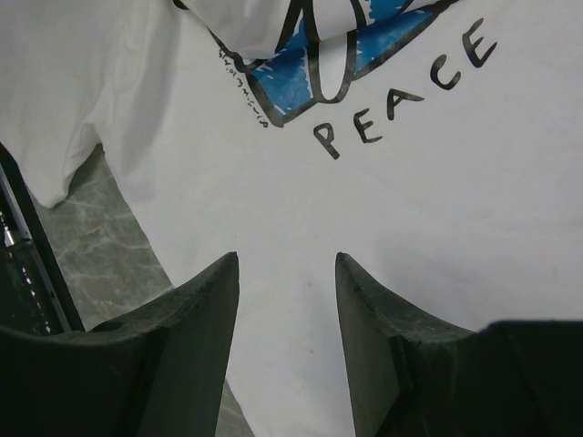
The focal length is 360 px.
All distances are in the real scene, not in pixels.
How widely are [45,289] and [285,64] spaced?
312 millimetres

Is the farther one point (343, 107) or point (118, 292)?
point (118, 292)

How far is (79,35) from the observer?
0.31m

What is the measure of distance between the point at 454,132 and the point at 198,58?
20.5 cm

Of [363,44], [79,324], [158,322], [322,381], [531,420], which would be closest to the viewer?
[531,420]

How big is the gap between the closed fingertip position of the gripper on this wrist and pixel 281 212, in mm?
130

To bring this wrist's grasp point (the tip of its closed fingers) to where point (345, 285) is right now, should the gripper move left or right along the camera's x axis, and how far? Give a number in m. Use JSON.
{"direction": "right", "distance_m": 0.020}

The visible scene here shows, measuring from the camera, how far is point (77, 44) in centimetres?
31.2

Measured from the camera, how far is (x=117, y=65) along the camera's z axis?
0.29 meters

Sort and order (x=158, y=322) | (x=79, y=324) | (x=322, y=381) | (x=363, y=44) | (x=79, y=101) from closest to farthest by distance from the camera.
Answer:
(x=158, y=322), (x=363, y=44), (x=322, y=381), (x=79, y=101), (x=79, y=324)

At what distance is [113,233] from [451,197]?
0.28 m

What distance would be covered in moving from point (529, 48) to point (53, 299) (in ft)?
1.47

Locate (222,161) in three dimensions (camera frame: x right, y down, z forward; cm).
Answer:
(-6.1, -4.4, 28.7)

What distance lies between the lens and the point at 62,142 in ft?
1.06

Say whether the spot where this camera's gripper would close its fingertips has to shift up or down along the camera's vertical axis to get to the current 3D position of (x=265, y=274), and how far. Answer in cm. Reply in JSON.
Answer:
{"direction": "down", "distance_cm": 2.7}

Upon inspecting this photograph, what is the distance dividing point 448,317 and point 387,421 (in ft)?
0.67

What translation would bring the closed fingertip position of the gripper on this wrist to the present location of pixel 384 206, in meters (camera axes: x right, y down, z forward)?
(0.067, -0.026, 0.109)

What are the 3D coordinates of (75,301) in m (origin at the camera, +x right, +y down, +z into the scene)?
(-0.212, 0.081, 0.336)

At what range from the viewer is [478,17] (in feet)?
0.77

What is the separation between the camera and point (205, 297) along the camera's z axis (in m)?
0.10

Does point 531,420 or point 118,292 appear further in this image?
point 118,292

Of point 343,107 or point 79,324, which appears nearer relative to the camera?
point 343,107

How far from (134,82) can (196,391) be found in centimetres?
26.9

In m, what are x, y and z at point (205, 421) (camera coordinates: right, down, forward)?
(-0.025, 0.056, 0.097)

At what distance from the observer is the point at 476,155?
24.1 centimetres

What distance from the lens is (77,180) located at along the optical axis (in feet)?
1.08

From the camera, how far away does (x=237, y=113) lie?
28.1 centimetres
